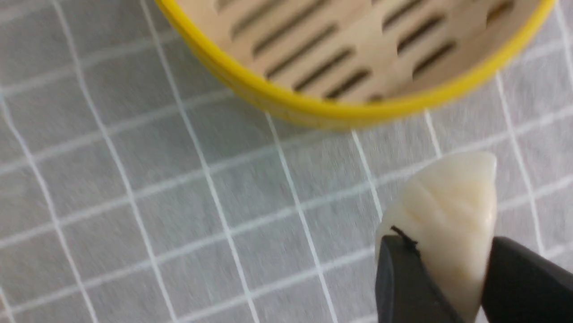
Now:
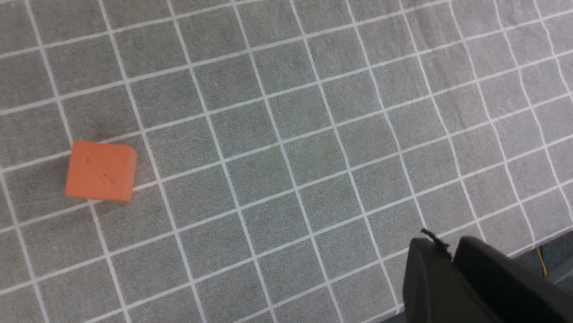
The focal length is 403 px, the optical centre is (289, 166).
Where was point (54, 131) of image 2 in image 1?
out of view
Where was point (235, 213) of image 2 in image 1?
out of view
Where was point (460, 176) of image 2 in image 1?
out of view
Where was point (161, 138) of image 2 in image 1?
out of view
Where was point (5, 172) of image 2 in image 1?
out of view
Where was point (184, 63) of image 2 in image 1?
out of view
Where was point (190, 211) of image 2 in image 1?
out of view
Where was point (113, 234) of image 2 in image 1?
out of view
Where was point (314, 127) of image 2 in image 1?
out of view
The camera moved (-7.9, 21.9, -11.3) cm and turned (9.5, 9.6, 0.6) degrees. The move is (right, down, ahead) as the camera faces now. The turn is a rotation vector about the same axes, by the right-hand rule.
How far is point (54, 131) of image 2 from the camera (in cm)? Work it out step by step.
Same point in image 1: out of view, so can't triangulate
Estimated depth ≈ 28.8 cm
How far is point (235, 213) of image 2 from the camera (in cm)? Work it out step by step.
Same point in image 1: out of view, so can't triangulate
Estimated depth ≈ 31.7 cm
